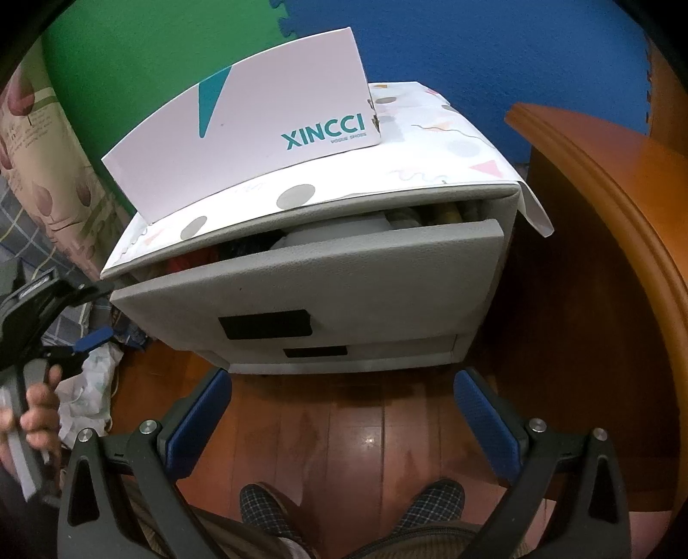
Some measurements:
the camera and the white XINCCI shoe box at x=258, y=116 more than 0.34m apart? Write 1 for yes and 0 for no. 0
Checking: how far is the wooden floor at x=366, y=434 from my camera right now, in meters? 0.474
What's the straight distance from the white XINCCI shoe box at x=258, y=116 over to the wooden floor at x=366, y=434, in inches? 21.2
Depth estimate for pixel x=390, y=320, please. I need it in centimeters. 25.5
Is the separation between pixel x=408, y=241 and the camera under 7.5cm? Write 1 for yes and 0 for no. 0
